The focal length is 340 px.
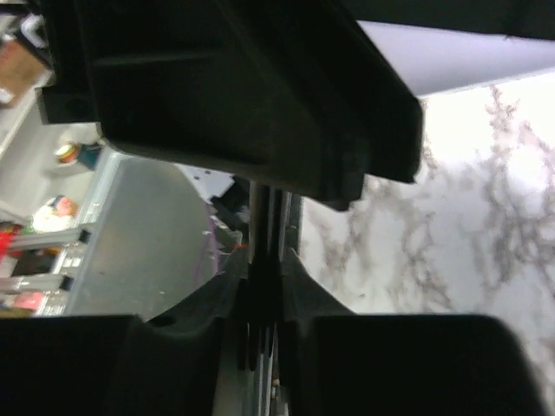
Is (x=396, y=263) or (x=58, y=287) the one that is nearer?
(x=396, y=263)

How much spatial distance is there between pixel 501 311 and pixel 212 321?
1.593ft

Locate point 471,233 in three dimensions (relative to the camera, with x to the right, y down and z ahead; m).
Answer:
(0.281, 0.035, 0.496)

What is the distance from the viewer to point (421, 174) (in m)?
0.571

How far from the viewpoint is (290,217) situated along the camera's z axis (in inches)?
24.85

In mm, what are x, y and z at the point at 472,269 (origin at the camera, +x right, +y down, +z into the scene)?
(269, 83, 472)

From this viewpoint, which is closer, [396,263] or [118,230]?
[396,263]

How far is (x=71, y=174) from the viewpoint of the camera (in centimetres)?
222.2

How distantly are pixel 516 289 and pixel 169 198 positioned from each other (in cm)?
67.2

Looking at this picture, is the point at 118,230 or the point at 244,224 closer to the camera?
the point at 244,224

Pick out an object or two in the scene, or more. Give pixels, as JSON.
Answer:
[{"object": "umbrella", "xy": [264, 221]}]

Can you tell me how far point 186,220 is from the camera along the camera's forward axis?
0.727 metres

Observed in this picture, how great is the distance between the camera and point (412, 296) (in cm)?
48.5

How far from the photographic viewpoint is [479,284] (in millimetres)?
460

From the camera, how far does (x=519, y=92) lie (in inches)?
22.73

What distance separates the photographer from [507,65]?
2.001ft

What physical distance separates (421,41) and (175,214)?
0.600m

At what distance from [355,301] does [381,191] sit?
0.193m
